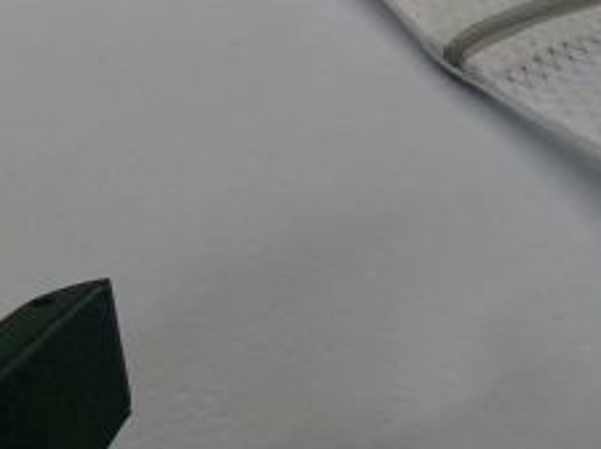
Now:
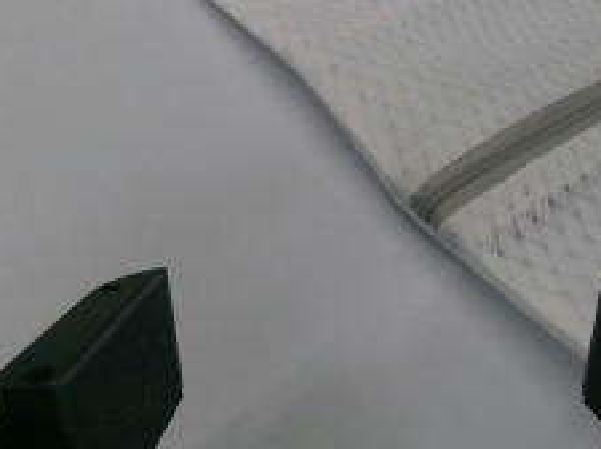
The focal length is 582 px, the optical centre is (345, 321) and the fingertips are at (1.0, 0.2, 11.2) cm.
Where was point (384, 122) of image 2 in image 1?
[426, 3]
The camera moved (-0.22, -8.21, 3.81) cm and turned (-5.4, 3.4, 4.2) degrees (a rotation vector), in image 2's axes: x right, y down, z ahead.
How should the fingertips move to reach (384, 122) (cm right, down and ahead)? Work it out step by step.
In image 1: (426, 3)
Lens distortion: small
With the camera's turn undone = (426, 3) rotated by (5.4, -3.4, -4.2) degrees = (368, -74)
Shift in y = -74 − 122 = -196 px
Pixels from centre = -74 − 321 = -395 px
Depth = (focal length × move down − pixels from centre × move ahead) ÷ shift = (582 × (-8.21) − (-395) × 3.81) ÷ (-196) = (-4778.22 − (-1504.95)) ÷ (-196) = -3273.27 ÷ (-196) = 16.7 cm
Right of the camera = (x − centre x) × depth ÷ focal length = (384 − 345) × 16.7 ÷ 582 = 1.1 cm
Down from the camera = (y − centre y) × depth ÷ focal length = (122 − 321) × 16.7 ÷ 582 = -5.7 cm
Offset = (right, down, depth) − fingertips = (1.1, -5.7, 16.7) − (1.0, 0.2, 11.2) = (0.1, -5.9, 5.5) cm
Between the fingers? no
